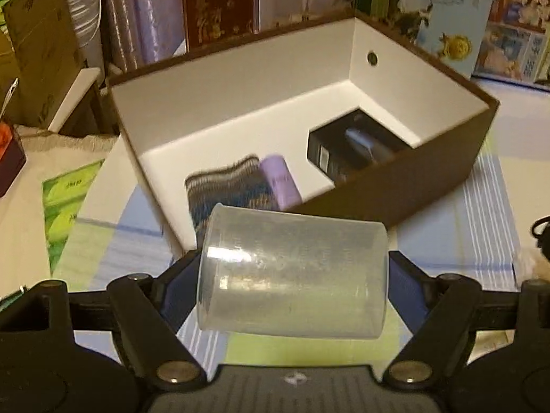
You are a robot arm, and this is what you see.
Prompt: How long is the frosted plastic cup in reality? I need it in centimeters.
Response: 6.7

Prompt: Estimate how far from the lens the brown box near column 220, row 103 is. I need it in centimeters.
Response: 48.9

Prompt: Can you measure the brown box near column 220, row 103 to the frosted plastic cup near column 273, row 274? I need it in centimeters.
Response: 38.2

